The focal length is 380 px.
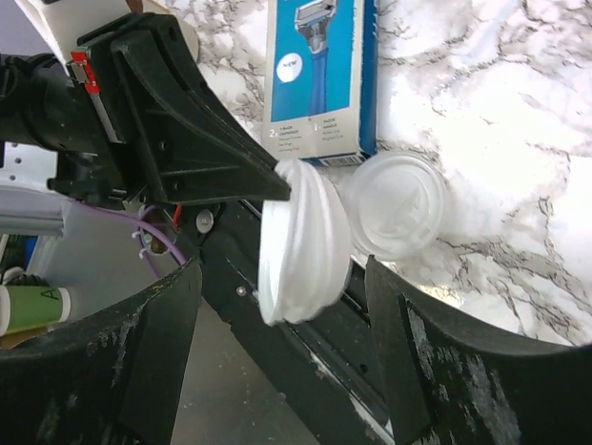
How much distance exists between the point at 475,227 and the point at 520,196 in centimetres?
3.8

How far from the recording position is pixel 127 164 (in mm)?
220

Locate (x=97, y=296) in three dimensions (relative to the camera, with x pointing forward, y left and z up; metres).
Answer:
(0.616, 0.328, -0.122)

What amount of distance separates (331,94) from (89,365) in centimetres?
31.5

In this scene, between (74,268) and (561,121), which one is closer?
(561,121)

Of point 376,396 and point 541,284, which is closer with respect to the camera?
point 541,284

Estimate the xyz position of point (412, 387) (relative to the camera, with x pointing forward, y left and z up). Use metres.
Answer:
(0.090, -0.028, -0.040)

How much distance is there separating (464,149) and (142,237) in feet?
1.450

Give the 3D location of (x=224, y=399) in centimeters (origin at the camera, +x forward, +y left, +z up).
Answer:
(42.8, 8.2, -20.4)

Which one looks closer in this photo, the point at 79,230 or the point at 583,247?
the point at 583,247

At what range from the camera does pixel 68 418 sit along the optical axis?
64 millimetres

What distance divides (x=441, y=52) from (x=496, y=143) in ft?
0.307

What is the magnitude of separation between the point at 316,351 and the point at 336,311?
0.148 ft

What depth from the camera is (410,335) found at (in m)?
0.091

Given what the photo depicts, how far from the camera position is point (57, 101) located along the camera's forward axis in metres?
0.211

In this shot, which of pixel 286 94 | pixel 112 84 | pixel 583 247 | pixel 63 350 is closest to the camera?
pixel 63 350

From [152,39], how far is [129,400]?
0.173m

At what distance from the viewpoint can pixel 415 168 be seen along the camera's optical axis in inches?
12.12

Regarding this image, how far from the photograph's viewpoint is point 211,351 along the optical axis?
44.7cm

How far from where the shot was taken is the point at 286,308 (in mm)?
206

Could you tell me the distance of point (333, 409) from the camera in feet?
1.133

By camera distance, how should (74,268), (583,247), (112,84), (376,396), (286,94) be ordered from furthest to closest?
(74,268) → (286,94) → (376,396) → (583,247) → (112,84)

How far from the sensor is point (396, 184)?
31.8cm
